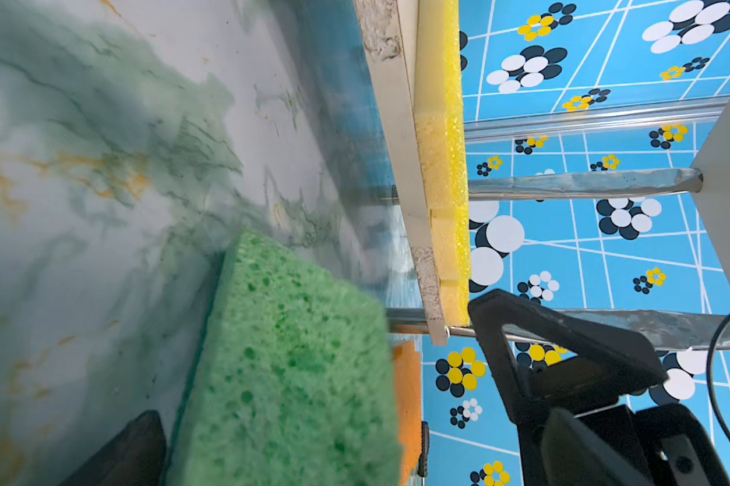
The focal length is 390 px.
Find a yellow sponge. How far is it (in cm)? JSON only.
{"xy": [440, 138], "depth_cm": 18.3}
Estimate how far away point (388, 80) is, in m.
0.163
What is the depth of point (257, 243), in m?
0.142
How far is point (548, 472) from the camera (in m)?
0.092
